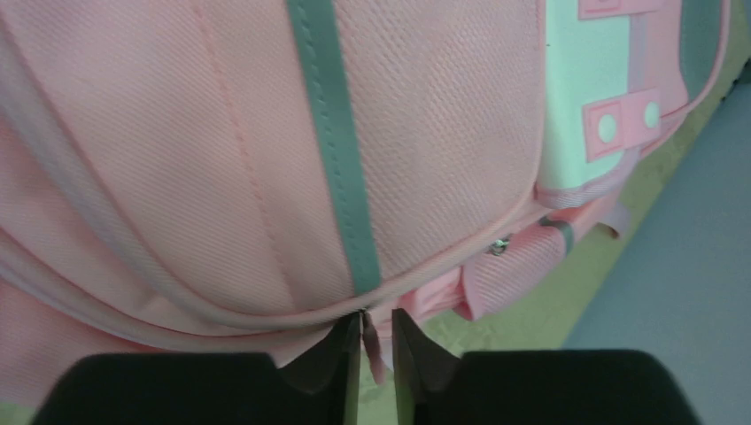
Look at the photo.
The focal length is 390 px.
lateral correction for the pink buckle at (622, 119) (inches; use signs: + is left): -4.4
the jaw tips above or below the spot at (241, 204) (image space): below
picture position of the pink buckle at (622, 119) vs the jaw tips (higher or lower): higher
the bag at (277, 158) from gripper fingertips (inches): 2.8
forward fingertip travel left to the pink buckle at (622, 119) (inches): 2.8
